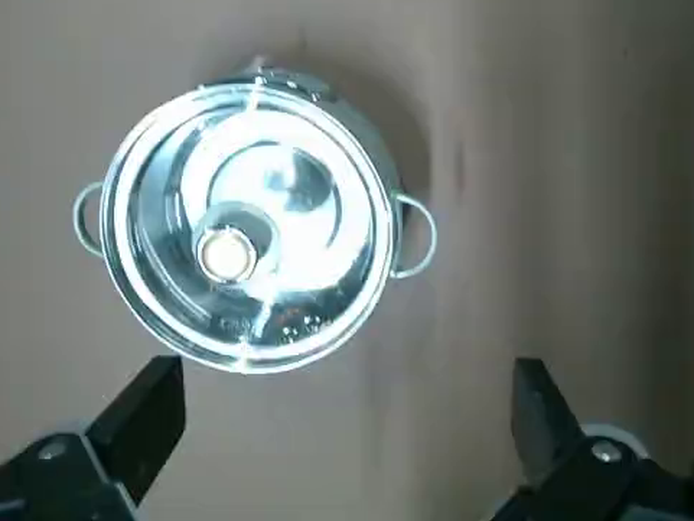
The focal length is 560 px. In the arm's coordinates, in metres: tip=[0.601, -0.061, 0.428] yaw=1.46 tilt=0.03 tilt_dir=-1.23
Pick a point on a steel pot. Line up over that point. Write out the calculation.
Steel pot: at (251, 228)
Spot straight below the gripper: (390, 189)
Gap right in the picture ≈ -0.103 m
Gap up in the picture ≈ -0.021 m
Picture right, in the arm's axes = (cos(yaw), sin(yaw)) = (cos(1.46), sin(1.46)) = (0.111, 0.994)
Picture up, in the arm's axes = (-sin(yaw), cos(yaw)) = (-0.994, 0.111)
Move = gap right × picture right + gap up × picture up = -0.103 × (0.111, 0.994) + (-0.021) × (-0.994, 0.111) = (0.009, -0.105) m
Goal = tip + move = (0.601, -0.061) + (0.009, -0.105) = (0.610, -0.166) m
Distance to move = √(0.009² + (-0.105)²) = 0.105 m
Already lined up (within 0.02 m)? 0.105 ≥ 0.02, so no
